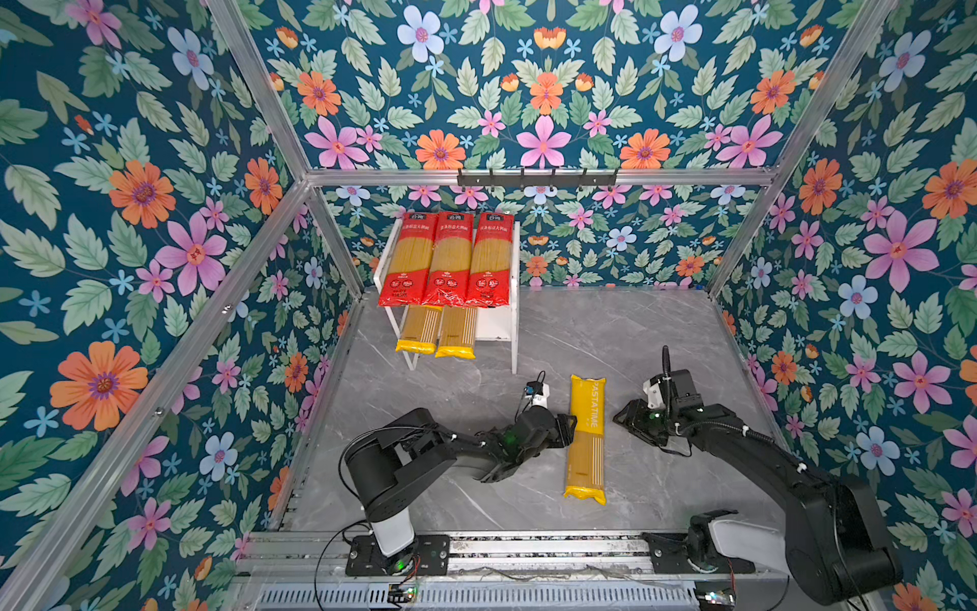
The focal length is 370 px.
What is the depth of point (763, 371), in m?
1.045
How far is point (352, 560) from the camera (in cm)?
75.2
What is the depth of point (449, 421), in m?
0.949
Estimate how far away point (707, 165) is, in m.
0.940
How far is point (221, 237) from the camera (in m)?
0.719
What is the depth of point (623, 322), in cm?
115.1
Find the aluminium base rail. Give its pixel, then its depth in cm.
(275, 572), 74.7 cm
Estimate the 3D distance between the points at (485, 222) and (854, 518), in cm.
78.5
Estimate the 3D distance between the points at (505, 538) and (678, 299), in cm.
87.3
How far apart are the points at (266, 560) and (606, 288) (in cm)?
113.3
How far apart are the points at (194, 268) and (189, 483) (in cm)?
37.5
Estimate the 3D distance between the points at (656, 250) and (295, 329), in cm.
105.0
